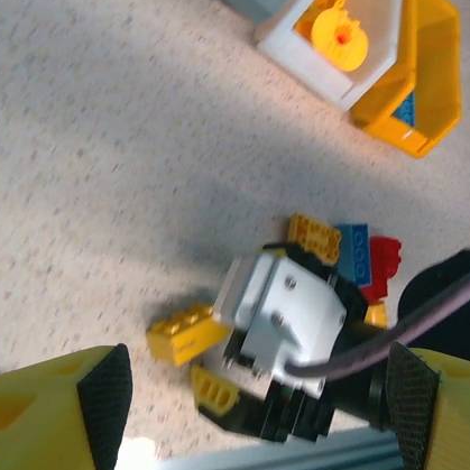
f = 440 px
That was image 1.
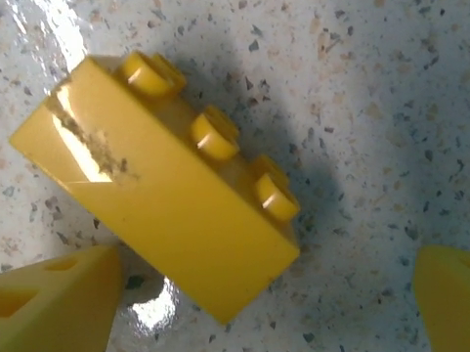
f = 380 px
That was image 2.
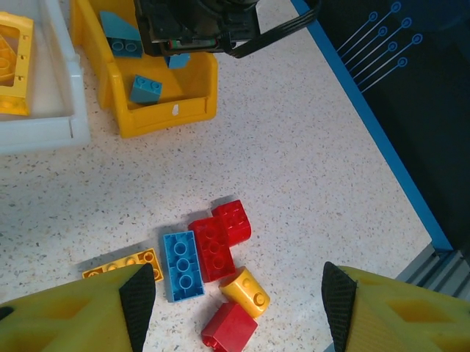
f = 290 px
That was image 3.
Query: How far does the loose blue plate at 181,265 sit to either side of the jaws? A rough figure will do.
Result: left 56 mm
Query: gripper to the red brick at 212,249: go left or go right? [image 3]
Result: left
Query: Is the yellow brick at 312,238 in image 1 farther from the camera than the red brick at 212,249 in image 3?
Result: yes
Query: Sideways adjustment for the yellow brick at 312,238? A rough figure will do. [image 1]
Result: right 47 mm
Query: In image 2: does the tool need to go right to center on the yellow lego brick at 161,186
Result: no
